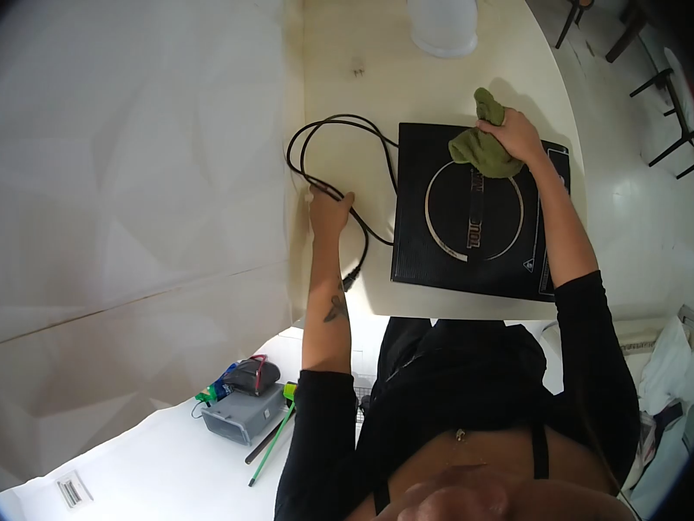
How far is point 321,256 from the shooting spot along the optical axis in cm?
43.2

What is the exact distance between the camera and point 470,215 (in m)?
0.391

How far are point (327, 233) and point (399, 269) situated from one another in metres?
0.135

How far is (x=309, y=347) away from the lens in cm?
37.2

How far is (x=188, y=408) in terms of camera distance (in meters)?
1.432

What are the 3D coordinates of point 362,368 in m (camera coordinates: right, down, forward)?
(0.103, 0.643, 1.509)

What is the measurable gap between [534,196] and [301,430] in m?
0.488

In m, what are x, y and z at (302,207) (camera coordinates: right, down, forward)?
(-0.087, -0.106, 0.521)

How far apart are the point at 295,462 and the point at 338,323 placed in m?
0.213

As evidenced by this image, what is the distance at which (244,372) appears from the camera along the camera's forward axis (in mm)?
1625

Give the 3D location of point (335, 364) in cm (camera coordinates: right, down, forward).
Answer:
(-1.5, 15.4, 37.3)

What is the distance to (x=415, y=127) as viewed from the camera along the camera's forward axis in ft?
1.321

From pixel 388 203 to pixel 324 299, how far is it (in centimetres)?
23.3

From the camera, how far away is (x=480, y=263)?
15.60 inches

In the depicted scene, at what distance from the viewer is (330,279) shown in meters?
0.416

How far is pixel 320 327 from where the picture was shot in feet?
1.253
